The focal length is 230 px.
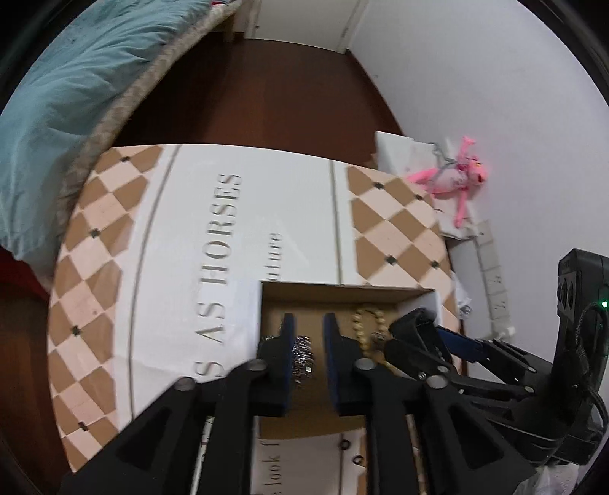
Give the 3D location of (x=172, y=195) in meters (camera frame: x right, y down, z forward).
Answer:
(-0.162, -0.077, 0.242)

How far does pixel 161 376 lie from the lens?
17.6cm

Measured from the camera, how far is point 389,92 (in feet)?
3.645

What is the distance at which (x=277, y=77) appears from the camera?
1119 mm

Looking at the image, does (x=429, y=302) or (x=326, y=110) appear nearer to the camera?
(x=429, y=302)

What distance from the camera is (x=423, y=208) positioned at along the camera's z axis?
0.347 metres

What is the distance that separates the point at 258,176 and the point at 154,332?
221 millimetres

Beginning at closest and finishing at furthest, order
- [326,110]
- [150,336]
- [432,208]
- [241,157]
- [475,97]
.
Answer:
1. [150,336]
2. [241,157]
3. [432,208]
4. [475,97]
5. [326,110]

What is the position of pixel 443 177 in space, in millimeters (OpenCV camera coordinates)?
(485, -289, 689)

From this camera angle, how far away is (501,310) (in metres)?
0.573

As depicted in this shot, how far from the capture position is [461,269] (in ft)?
2.513

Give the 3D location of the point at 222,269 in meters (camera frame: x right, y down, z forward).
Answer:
(-0.086, 0.011, 0.232)

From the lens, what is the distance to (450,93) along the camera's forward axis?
26.68 inches

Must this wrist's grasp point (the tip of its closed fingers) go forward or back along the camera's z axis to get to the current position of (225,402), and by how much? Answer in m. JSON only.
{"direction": "back", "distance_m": 0.075}

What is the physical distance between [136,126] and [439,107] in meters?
1.405

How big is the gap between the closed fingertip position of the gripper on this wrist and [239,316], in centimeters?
11.3

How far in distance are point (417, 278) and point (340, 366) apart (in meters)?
0.256

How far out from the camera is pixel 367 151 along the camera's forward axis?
41.40 inches

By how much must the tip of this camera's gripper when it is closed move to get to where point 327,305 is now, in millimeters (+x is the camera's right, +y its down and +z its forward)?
(23, 15, 115)

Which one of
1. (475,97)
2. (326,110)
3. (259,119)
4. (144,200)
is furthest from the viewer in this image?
(326,110)

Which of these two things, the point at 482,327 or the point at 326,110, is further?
the point at 326,110

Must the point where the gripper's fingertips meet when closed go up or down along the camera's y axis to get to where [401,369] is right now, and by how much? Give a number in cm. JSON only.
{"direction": "down", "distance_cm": 3.8}

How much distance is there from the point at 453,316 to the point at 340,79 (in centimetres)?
171.6

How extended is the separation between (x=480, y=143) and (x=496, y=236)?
353 millimetres

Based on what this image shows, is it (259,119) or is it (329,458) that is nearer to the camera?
(329,458)

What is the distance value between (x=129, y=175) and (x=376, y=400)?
1.140 feet

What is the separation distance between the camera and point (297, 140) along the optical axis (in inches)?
37.38
